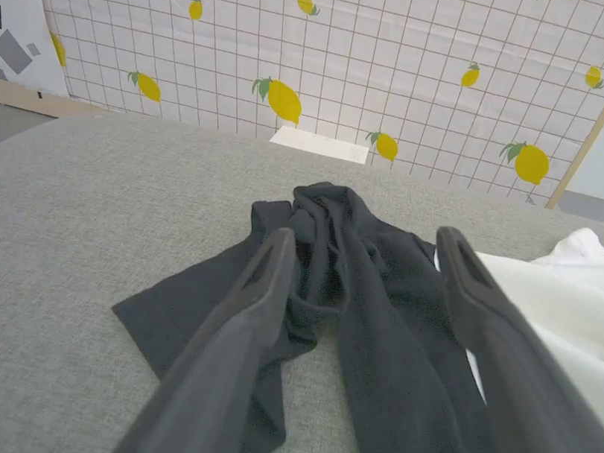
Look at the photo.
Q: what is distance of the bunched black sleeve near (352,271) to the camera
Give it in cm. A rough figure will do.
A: 21
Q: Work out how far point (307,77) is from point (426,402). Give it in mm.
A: 784
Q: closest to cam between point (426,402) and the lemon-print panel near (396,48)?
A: point (426,402)
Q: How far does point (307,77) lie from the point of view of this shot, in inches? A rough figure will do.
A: 32
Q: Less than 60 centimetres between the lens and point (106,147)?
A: Yes
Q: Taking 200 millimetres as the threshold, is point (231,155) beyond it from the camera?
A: Yes
